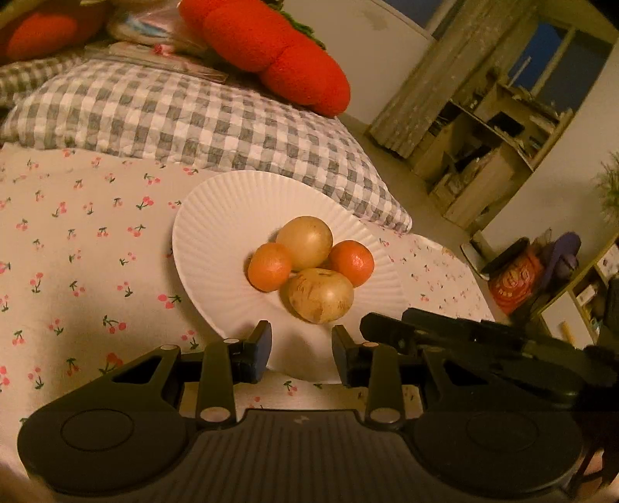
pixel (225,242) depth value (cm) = 22.4
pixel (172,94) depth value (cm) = 27.7
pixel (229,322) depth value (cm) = 17.0
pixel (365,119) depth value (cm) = 219.5
